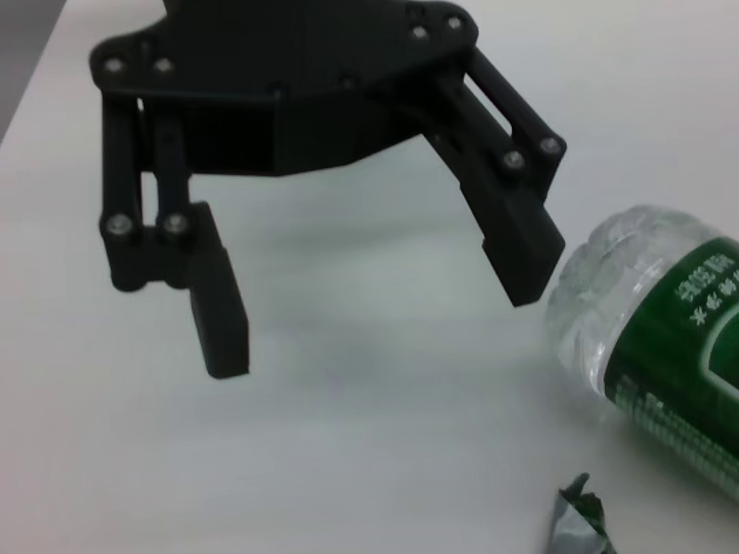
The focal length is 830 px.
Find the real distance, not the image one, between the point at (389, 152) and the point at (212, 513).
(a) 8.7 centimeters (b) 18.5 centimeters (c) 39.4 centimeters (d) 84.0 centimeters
(b) 18.5 centimeters
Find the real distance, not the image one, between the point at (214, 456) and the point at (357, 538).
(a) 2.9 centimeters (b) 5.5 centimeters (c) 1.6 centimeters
(b) 5.5 centimeters
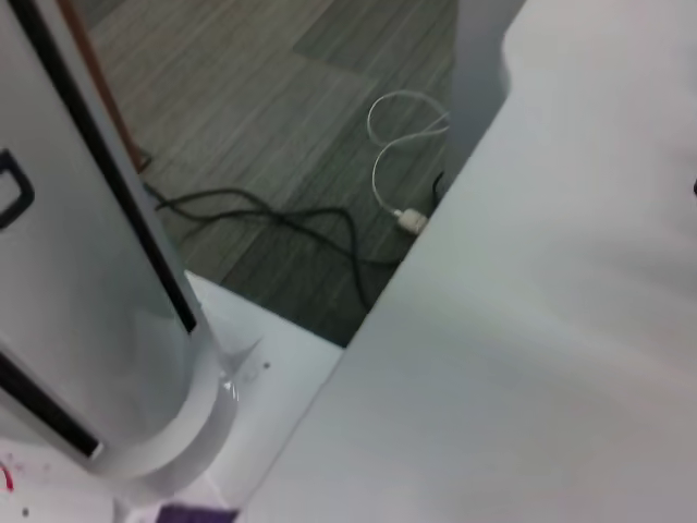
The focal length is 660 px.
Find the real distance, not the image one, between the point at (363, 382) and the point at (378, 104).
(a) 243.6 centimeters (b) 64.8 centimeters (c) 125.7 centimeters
(c) 125.7 centimeters
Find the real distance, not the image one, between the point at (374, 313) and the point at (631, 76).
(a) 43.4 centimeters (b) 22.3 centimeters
(b) 22.3 centimeters
